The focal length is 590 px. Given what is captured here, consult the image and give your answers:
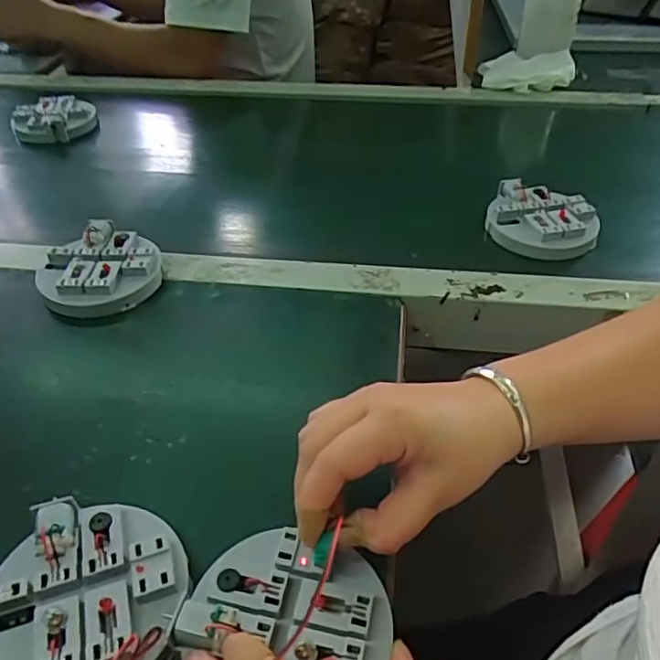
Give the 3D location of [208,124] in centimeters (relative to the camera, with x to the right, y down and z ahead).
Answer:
(-19.3, -32.7, 93.5)

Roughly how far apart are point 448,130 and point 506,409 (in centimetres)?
63.4

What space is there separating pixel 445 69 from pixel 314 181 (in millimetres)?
1535

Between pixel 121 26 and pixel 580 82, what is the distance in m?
0.693

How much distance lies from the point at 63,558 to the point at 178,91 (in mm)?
753

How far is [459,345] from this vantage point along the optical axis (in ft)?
1.736

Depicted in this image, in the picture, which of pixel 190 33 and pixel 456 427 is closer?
pixel 456 427

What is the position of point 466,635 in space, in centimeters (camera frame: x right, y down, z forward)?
(11.5, 25.8, 49.5)

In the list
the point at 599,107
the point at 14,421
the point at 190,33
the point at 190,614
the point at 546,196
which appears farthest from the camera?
the point at 190,33

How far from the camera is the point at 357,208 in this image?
100.7 cm

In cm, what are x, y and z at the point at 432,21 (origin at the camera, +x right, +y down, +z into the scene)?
(35.9, -107.6, 204.9)

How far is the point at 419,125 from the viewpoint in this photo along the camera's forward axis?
0.840 meters

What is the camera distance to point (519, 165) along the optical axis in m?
0.955

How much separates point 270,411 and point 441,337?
18.9 centimetres

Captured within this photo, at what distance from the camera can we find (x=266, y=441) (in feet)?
1.298

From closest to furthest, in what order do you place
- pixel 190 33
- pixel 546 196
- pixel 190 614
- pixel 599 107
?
pixel 190 614 < pixel 546 196 < pixel 599 107 < pixel 190 33

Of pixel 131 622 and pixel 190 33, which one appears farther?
pixel 190 33

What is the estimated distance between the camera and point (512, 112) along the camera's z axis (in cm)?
84.1

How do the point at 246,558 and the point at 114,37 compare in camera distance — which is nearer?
the point at 246,558

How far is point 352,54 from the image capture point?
86.98 inches

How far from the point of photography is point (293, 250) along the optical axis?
1.083 meters

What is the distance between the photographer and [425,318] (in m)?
0.515

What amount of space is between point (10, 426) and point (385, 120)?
655mm
